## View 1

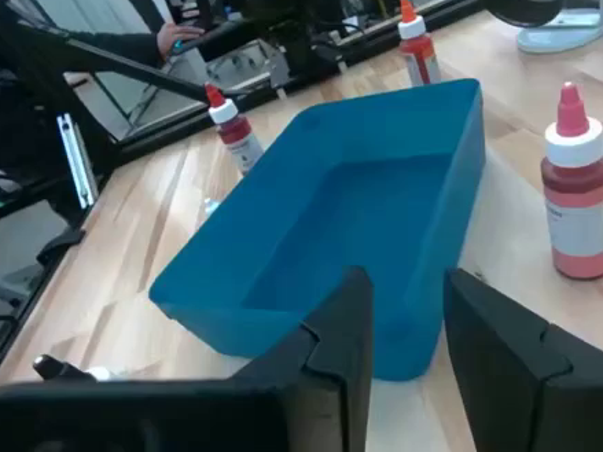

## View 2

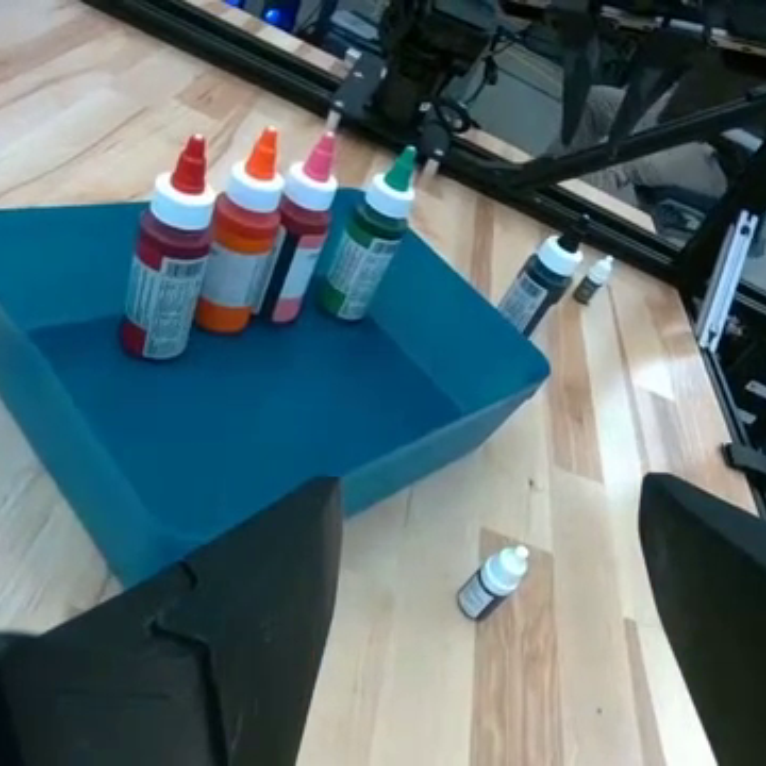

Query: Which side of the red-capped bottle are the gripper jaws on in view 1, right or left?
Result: left
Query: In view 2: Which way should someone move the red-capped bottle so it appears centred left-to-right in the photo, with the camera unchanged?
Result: right
